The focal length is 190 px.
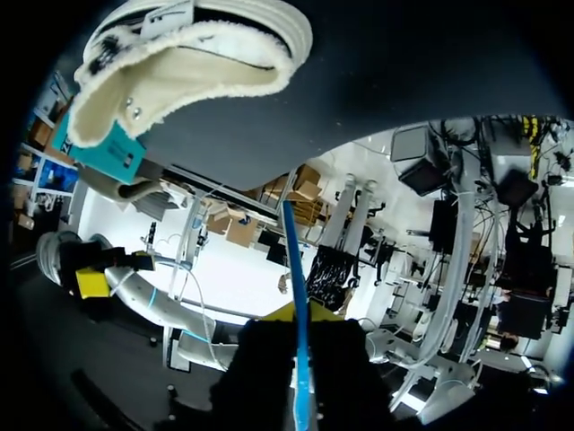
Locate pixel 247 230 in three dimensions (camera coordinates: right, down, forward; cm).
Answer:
(-51.9, 0.5, 183.5)

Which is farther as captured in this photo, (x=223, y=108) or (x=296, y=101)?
(x=223, y=108)

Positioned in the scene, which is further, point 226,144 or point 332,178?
point 332,178

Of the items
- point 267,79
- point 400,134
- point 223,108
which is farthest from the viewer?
point 400,134

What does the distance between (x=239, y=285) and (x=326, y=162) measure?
8.502 feet

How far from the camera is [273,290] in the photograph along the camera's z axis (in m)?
3.463

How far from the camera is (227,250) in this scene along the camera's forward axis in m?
3.070

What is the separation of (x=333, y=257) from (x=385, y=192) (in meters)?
0.965

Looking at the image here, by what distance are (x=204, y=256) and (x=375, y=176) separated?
2823mm

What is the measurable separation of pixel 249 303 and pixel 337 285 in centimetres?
221.1

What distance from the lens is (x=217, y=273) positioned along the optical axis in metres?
3.029

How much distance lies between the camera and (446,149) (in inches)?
27.44

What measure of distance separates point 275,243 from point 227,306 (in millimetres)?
1518

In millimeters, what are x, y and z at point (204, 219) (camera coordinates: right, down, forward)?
(-877, -94, 1584)

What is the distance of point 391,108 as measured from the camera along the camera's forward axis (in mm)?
129

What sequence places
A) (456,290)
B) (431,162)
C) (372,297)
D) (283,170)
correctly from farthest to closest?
(372,297) > (431,162) > (456,290) > (283,170)

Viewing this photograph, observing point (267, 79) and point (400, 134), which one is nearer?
point (267, 79)

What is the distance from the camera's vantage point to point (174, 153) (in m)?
0.458

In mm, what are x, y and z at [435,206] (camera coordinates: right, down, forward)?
(963, -161, 1073)

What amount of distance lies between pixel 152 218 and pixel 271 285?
8.167ft

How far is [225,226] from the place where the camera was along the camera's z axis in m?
1.772

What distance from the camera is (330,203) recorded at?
9.557 feet

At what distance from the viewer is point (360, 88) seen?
12.2 centimetres
